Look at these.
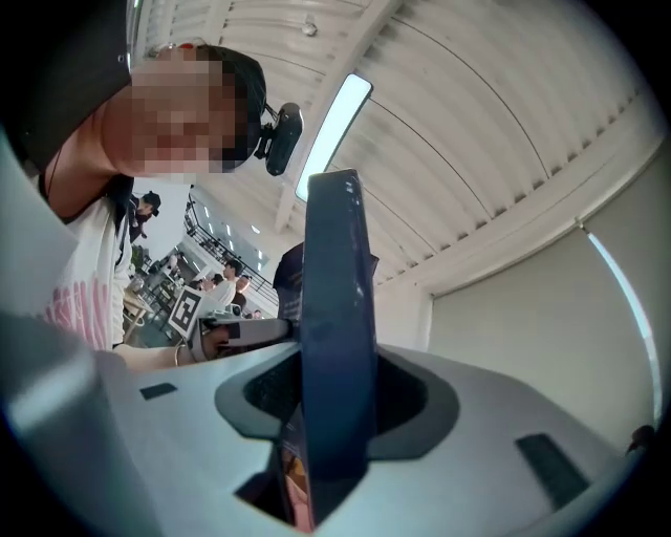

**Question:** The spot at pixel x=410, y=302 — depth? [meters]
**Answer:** It's roughly 1.7 m from the lens.

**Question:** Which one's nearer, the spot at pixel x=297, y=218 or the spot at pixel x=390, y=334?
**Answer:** That's the spot at pixel x=390, y=334.

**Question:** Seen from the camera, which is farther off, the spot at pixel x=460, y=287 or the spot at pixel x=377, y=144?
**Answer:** The spot at pixel x=460, y=287 is further.

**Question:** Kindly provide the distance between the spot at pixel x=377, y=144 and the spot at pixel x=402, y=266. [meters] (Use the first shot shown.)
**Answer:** roughly 1.5 m

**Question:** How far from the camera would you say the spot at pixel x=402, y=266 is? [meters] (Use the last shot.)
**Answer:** Close to 2.0 m.

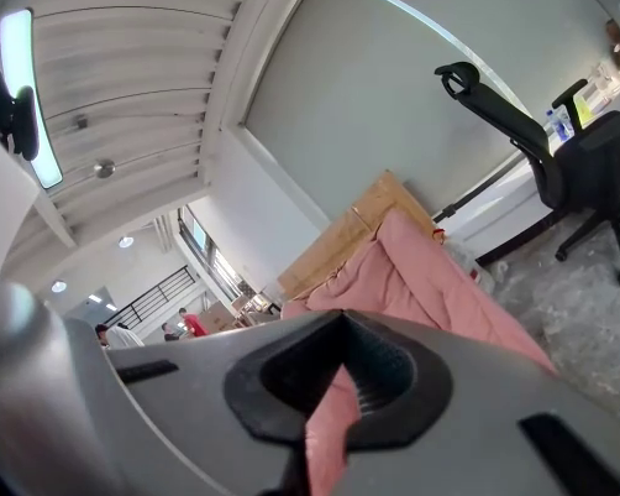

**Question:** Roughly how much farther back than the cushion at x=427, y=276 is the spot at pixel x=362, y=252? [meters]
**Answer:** That's about 0.2 m.

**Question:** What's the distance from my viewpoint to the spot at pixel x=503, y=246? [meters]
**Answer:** The camera is 0.8 m from the spot at pixel x=503, y=246.

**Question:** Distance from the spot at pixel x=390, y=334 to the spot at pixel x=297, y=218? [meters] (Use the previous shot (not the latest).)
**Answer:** Around 1.9 m, point to point.

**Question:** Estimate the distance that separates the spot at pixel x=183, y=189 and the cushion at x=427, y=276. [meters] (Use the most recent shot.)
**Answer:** Straight line: 2.8 m.

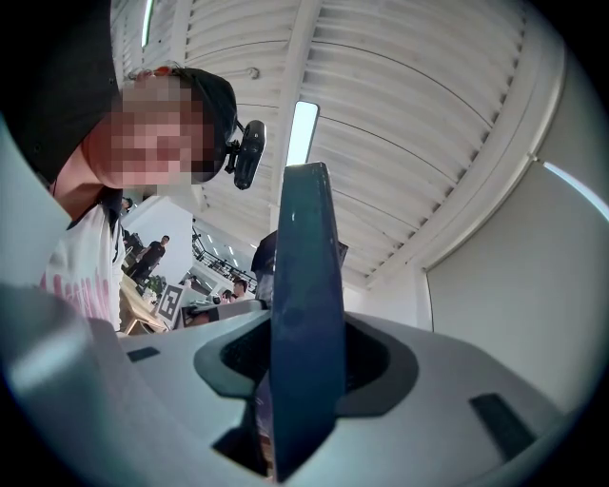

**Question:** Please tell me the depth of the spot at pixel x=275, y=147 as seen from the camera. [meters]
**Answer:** It's roughly 1.3 m from the lens.

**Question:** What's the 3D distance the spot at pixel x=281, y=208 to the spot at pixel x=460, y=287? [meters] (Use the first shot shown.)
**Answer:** Just about 2.3 m.

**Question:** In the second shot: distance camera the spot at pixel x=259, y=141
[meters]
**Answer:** Somewhere near 1.8 m.

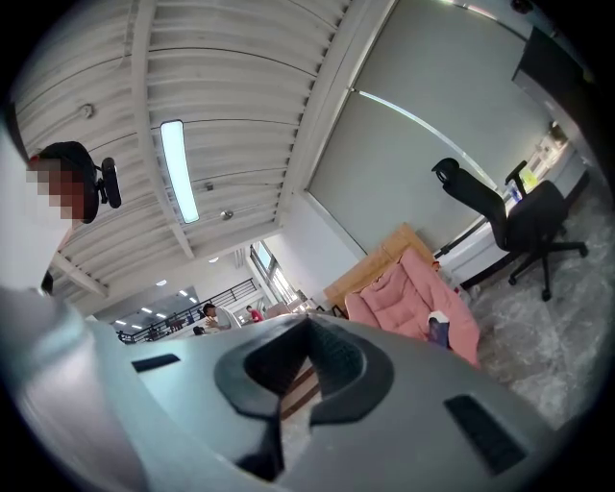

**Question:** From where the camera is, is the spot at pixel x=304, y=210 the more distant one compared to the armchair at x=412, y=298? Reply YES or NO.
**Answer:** YES

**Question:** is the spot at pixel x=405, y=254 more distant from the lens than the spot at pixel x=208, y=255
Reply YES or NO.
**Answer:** NO

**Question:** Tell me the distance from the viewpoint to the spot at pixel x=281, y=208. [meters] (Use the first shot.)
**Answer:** About 1.9 m from the camera.

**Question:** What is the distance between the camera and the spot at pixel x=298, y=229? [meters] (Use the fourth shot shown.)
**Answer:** It's about 2.7 m away.

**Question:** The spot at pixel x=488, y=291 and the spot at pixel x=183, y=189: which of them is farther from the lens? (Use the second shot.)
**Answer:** Probably the spot at pixel x=183, y=189.

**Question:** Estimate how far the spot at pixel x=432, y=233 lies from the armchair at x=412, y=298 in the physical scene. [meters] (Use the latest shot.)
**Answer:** Best guess: 1.0 m.

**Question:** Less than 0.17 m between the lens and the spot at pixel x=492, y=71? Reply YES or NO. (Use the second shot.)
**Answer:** NO

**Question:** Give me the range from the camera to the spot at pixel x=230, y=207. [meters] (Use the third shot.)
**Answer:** 2.5 m, roughly.

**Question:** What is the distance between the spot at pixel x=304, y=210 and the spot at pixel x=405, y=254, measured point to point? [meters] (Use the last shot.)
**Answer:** Around 1.8 m.

